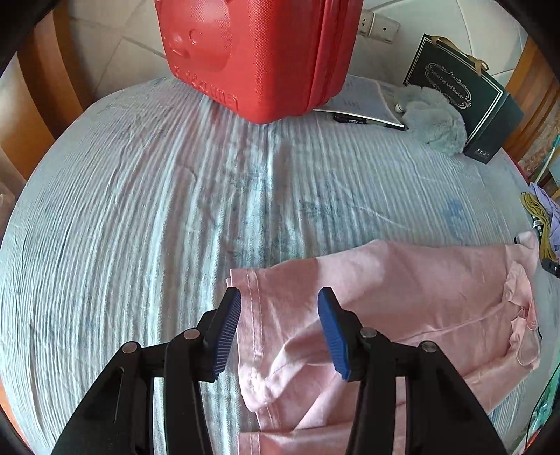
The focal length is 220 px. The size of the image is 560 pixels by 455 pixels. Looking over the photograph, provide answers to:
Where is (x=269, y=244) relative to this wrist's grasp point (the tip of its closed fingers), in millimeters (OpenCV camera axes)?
(-6, -31, 42)

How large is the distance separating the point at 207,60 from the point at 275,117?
99 millimetres

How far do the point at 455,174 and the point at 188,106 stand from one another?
16.19 inches

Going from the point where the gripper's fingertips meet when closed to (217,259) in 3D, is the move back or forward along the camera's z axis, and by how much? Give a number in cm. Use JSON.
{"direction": "forward", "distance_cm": 3.4}

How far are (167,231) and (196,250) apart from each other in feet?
0.11

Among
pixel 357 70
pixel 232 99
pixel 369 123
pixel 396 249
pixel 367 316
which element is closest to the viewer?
pixel 367 316

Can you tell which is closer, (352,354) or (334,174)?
(352,354)

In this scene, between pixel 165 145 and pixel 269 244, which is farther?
pixel 165 145

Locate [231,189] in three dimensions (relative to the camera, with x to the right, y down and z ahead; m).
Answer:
(-0.043, -0.046, 0.192)

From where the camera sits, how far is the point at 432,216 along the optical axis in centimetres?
19.7

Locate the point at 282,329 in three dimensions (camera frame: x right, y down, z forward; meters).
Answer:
(0.003, 0.057, 0.129)

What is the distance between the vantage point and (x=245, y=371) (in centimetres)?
11.6

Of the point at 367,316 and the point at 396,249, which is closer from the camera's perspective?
the point at 367,316

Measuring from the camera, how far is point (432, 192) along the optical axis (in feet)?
0.70

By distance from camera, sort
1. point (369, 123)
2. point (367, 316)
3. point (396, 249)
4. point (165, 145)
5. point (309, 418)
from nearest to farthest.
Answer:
point (309, 418)
point (367, 316)
point (396, 249)
point (165, 145)
point (369, 123)

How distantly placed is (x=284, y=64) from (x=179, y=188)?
14.9cm

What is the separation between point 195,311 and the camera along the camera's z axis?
146 mm

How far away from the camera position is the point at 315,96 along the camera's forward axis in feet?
0.61

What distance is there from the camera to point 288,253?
0.17 metres

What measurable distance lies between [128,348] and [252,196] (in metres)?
0.15

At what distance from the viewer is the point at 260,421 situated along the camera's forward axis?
104 millimetres

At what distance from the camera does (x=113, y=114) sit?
25.1cm

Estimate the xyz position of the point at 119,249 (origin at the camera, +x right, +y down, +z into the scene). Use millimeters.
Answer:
(-145, 9, 160)

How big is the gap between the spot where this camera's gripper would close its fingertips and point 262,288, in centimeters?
1.4

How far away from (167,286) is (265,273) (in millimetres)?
79

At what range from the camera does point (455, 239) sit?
0.616ft

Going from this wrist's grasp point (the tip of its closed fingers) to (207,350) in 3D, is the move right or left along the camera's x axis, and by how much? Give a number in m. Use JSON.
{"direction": "left", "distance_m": 0.026}
